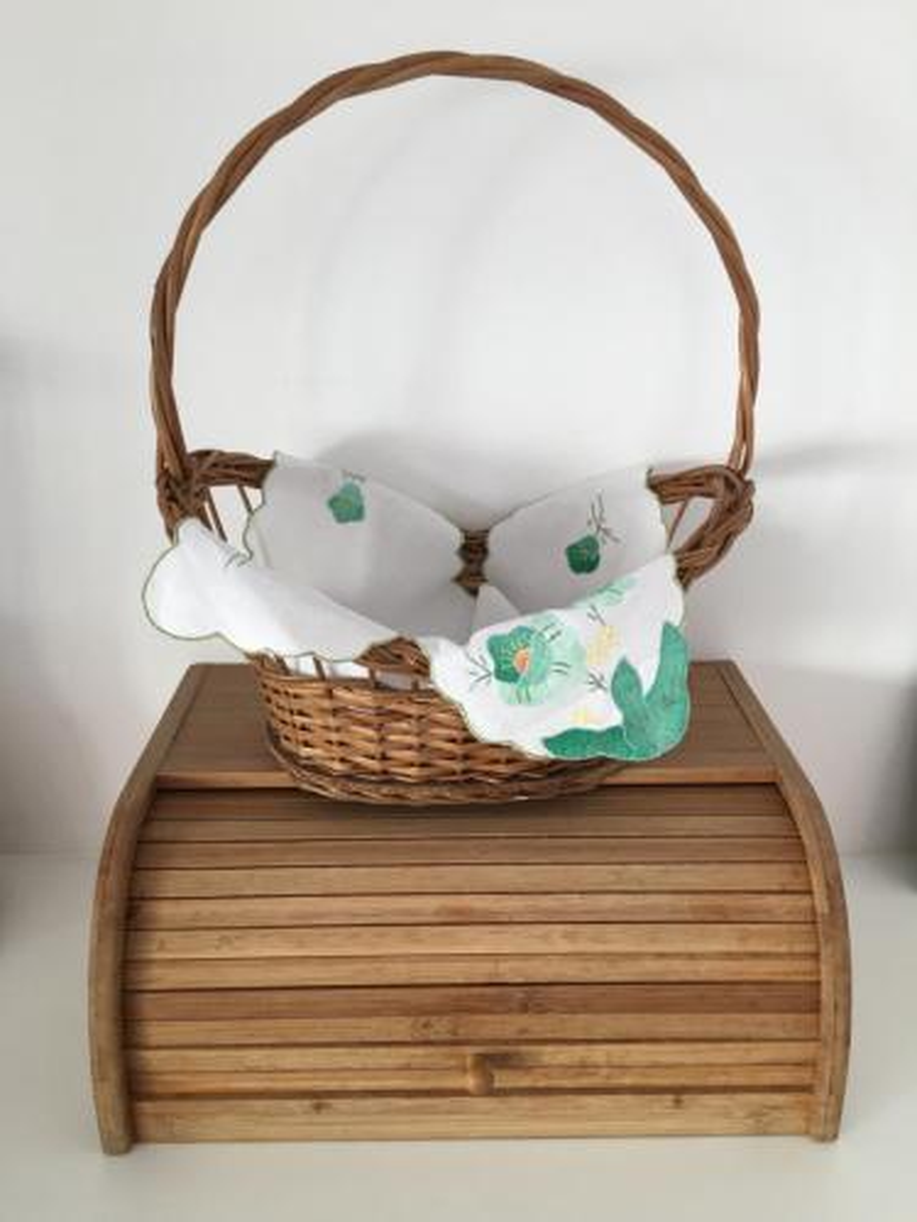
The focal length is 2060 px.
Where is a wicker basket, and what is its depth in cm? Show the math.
Pixel: (409, 712)
Edges: (394, 800), (475, 59)
Size in pixels = √((475 - 394)² + (800 - 59)²) = 745 px
Actual size ≈ 41.0 cm
Distance = focal length · actual size / size in pixels = 2060 · 41.0 / 745 = 113.4 cm
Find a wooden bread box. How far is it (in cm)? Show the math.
Pixel: (465, 949)
Edges: (91, 949), (847, 942)
Size in pixels = √((847 - 91)² + (949 - 942)²) = 756 px
Actual size ≈ 40.4 cm
Distance = focal length · actual size / size in pixels = 2060 · 40.4 / 756 = 110.1 cm
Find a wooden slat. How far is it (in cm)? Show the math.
Pixel: (453, 969)
Edges: (125, 973), (815, 969)
Size in pixels = √((815 - 125)² + (973 - 969)²) = 690 px
Actual size ≈ 36.5 cm
Distance = focal length · actual size / size in pixels = 2060 · 36.5 / 690 = 109.0 cm
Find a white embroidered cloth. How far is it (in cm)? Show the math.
Pixel: (482, 651)
Edges: (165, 553), (683, 646)
Size in pixels = √((683 - 165)² + (646 - 553)²) = 526 px
Actual size ≈ 27.9 cm
Distance = focal length · actual size / size in pixels = 2060 · 27.9 / 526 = 109.3 cm
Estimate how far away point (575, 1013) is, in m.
1.088
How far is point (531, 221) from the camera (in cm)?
126.9
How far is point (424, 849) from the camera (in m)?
1.125
